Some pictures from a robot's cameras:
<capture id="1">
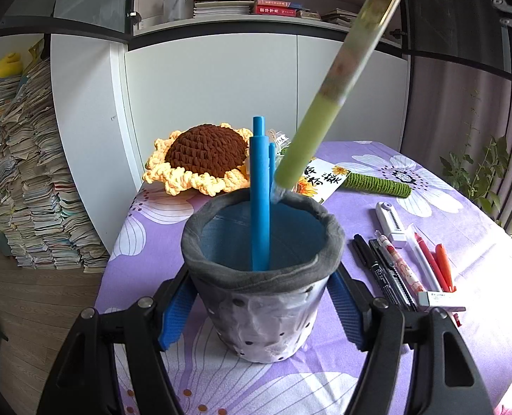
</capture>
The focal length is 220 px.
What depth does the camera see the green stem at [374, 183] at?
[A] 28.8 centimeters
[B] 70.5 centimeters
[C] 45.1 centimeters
A
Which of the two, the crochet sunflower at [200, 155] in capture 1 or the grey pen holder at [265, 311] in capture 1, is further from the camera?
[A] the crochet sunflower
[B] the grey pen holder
A
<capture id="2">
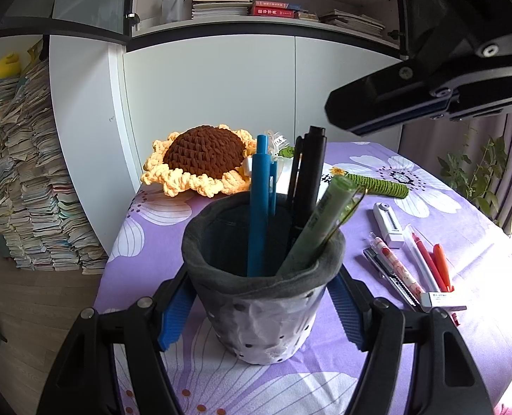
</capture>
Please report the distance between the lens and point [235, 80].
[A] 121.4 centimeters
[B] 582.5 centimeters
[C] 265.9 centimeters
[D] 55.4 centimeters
D
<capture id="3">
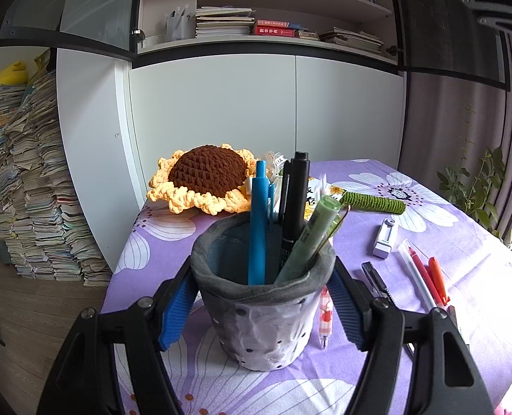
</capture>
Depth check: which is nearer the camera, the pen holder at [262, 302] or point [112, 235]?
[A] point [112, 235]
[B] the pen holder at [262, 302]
B
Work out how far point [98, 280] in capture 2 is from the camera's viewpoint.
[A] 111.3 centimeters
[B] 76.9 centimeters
B
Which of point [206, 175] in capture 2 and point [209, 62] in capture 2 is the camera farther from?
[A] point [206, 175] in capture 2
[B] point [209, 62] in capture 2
B
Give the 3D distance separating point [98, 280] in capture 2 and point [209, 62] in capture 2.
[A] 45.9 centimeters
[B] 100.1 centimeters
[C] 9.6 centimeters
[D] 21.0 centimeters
B
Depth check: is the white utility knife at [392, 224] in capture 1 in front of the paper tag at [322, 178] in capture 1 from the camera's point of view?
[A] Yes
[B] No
A
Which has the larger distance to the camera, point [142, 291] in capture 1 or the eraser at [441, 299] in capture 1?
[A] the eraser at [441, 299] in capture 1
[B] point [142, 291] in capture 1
B
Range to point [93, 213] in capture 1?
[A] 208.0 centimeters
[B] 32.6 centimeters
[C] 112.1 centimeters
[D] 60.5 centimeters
D
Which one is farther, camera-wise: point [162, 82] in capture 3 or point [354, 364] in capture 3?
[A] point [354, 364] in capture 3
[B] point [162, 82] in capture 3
B
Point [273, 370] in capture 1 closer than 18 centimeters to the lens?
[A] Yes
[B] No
A
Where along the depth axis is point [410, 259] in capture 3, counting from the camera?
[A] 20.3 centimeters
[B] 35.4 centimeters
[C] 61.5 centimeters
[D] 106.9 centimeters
A
